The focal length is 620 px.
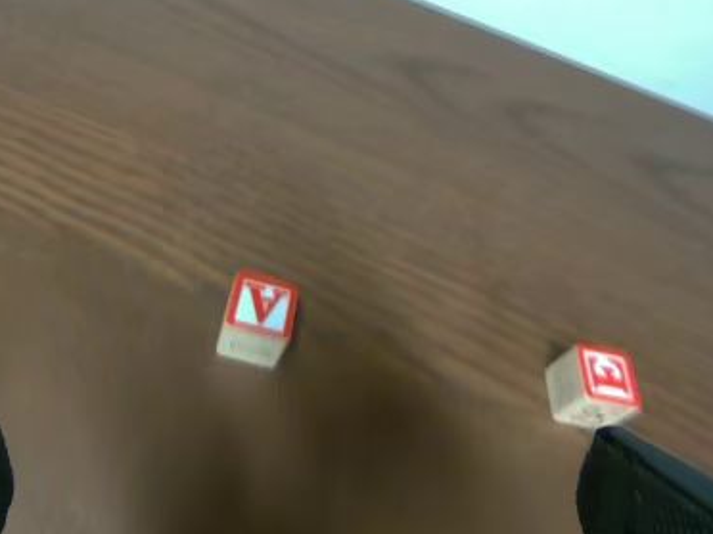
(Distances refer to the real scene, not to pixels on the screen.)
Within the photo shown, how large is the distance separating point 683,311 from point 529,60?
9.37 inches

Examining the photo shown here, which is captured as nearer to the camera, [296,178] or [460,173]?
[296,178]

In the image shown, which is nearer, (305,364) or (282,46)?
(305,364)

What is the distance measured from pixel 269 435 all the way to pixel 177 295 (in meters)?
0.083

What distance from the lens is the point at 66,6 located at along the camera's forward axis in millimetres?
397

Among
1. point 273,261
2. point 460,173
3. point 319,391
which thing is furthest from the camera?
point 460,173

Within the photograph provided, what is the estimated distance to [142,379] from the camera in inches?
10.87

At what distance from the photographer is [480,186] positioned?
0.422 metres

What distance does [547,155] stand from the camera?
46.2 cm

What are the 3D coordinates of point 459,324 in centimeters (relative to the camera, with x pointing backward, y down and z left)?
(-35.2, 3.1, -5.5)

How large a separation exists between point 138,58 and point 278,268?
18.0 cm

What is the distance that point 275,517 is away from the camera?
0.863 ft

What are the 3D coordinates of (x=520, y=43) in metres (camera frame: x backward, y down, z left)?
(-0.540, -0.192, -0.138)

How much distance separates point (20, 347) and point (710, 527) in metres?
0.269

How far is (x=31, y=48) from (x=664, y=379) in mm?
429

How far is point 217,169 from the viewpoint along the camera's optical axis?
35.9 centimetres

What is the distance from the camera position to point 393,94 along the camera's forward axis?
1.476ft

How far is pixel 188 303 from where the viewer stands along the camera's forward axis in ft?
1.001

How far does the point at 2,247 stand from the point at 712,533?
1.000ft

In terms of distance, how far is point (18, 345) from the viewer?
265mm

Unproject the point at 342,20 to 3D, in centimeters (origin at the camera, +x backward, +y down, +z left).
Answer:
(-48.3, -19.5, 1.2)

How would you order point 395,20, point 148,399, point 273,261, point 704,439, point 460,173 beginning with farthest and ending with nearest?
point 395,20 → point 460,173 → point 704,439 → point 273,261 → point 148,399

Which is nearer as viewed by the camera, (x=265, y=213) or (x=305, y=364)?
(x=305, y=364)
